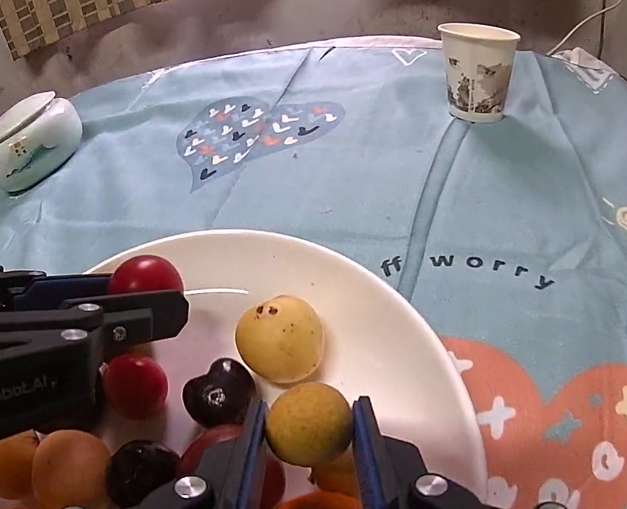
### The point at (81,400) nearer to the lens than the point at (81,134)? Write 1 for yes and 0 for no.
1

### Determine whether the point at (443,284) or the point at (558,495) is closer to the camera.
The point at (558,495).

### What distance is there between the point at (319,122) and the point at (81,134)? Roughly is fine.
31 cm.

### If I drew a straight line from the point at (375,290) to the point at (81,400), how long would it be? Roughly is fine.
13 cm.

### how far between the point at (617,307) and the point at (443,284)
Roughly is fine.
10 cm.

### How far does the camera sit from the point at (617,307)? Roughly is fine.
18 cm.

